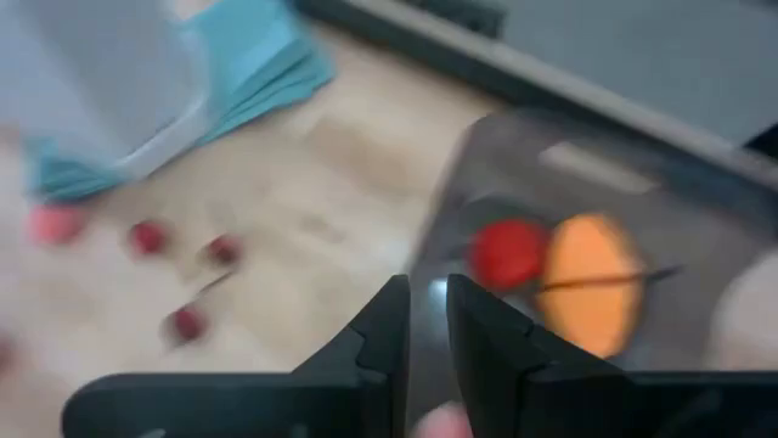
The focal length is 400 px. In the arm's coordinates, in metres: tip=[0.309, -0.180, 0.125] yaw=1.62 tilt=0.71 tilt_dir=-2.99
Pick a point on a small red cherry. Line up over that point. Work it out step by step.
Small red cherry: pixel (147, 231)
Where the gripper would land: (428, 330)
Gap right in the image ≈ -0.185 m
Gap up in the image ≈ 0.062 m
Image right, in the arm's axes = (cos(yaw), sin(yaw)) = (cos(1.62), sin(1.62)) = (-0.049, 0.999)
Image up, in the arm's axes = (-sin(yaw), cos(yaw)) = (-0.999, -0.049)
Move = gap right * image right + gap up * image up = -0.185 * (-0.049, 0.999) + 0.062 * (-0.999, -0.049) = (-0.053, -0.188) m
Goal = tip + move = (0.309, -0.180) + (-0.053, -0.188) = (0.256, -0.368) m
Length of the move = sqrt((-0.053)^2 + (-0.188)^2) = 0.195 m
Lined up before moving (within 0.02 m)? 0.195 >= 0.02, so no
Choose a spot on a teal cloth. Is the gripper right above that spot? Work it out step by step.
Teal cloth: pixel (269, 62)
Where the gripper would land: (428, 330)
Gap right in the image ≈ -0.111 m
Gap up in the image ≈ 0.188 m
Image right, in the arm's axes = (cos(yaw), sin(yaw)) = (cos(1.62), sin(1.62)) = (-0.049, 0.999)
Image up, in the arm's axes = (-sin(yaw), cos(yaw)) = (-0.999, -0.049)
Move = gap right * image right + gap up * image up = -0.111 * (-0.049, 0.999) + 0.188 * (-0.999, -0.049) = (-0.182, -0.120) m
Goal = tip + move = (0.309, -0.180) + (-0.182, -0.120) = (0.127, -0.300) m
Length of the move = sqrt((-0.182)^2 + (-0.120)^2) = 0.218 m
Lined up (within 0.02 m)? 0.218 >= 0.02, so no
